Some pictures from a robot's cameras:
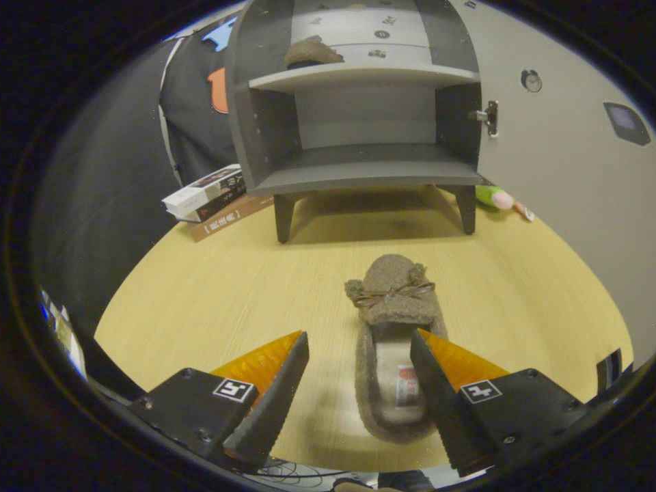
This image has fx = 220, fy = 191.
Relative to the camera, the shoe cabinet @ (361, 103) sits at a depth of 40.9 cm.
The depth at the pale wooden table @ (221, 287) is 33.3 cm.
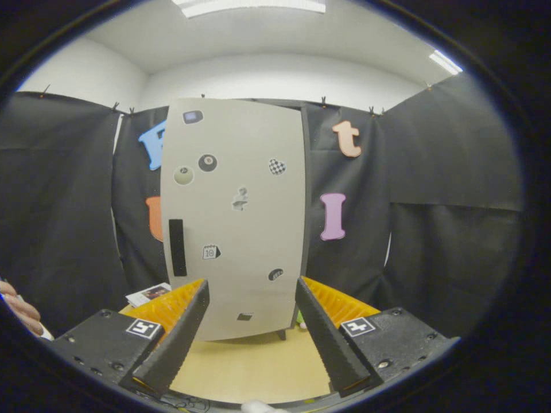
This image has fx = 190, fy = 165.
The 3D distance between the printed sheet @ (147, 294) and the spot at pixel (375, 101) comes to 211.5 cm.
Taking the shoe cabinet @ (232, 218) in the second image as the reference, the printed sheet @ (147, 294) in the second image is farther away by 21.4 cm.
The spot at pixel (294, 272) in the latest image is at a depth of 49.6 cm.
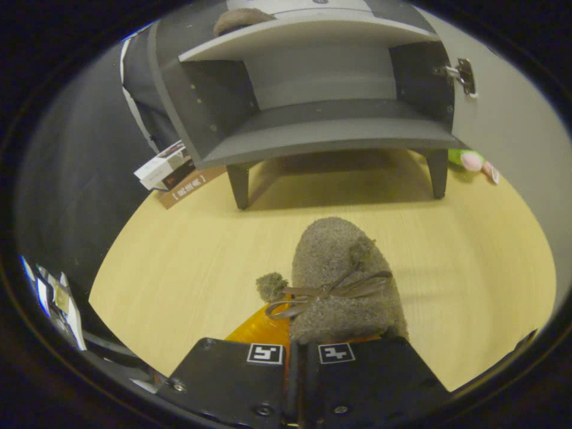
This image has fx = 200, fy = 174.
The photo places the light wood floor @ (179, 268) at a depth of 28.3 cm.
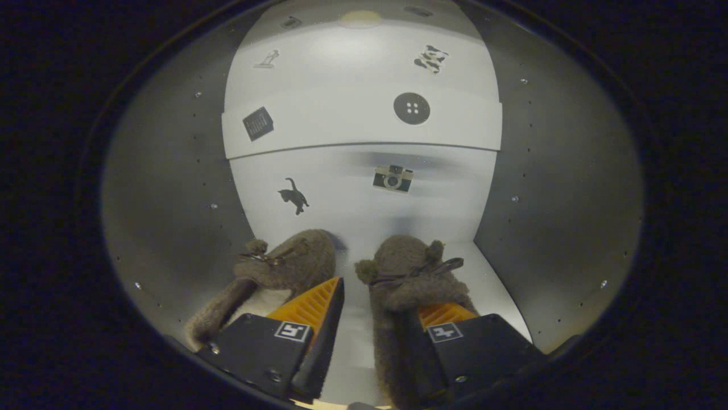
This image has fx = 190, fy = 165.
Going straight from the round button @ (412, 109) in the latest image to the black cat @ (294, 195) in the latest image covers 17.8 cm.
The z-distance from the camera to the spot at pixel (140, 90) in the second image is 99.2 cm.
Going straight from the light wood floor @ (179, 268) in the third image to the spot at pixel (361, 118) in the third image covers 39.0 cm.
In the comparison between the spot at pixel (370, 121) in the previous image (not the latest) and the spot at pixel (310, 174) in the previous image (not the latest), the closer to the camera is the spot at pixel (370, 121) in the previous image (not the latest).
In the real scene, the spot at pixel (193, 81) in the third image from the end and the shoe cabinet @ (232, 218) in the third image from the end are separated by 148.6 cm, point to point.
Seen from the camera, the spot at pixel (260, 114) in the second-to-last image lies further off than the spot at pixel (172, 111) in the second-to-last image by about 19.3 cm.
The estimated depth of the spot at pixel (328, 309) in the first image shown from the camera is 26.0 cm.
